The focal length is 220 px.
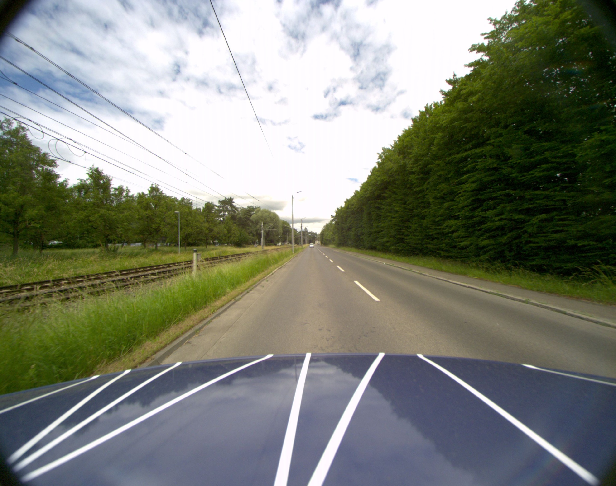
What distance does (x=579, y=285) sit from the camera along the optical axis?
7.76m

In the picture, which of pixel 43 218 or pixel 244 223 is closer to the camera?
pixel 43 218

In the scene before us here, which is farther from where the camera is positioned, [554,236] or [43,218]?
[43,218]

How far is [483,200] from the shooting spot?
11033 mm

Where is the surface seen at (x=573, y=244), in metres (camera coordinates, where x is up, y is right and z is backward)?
(0.03, 9.67, -7.93)

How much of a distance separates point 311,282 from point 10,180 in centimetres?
2274

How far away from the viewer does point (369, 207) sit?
33.6 m

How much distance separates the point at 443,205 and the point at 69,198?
29.5 m

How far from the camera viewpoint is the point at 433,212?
15559mm

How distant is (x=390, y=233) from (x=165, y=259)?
2321 centimetres

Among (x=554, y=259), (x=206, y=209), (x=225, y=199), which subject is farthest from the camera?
(x=225, y=199)

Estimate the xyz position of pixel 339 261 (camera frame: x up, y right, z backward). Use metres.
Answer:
(-1.42, 2.72, -19.21)

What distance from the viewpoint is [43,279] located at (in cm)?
1216

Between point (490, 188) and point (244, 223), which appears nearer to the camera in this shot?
point (490, 188)

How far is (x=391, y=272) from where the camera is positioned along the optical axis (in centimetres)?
1208

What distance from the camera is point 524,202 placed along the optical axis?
9504 millimetres

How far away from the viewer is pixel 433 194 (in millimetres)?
15549

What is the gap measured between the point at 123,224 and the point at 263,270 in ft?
68.5

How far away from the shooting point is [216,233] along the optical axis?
43484 millimetres

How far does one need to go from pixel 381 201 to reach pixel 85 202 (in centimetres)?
2966

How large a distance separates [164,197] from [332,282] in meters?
31.9

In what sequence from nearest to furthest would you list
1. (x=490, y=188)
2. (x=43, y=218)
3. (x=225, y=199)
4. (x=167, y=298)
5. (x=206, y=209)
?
(x=167, y=298) < (x=490, y=188) < (x=43, y=218) < (x=206, y=209) < (x=225, y=199)

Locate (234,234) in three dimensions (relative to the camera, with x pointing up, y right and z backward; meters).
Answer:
(2.88, -20.23, -58.73)
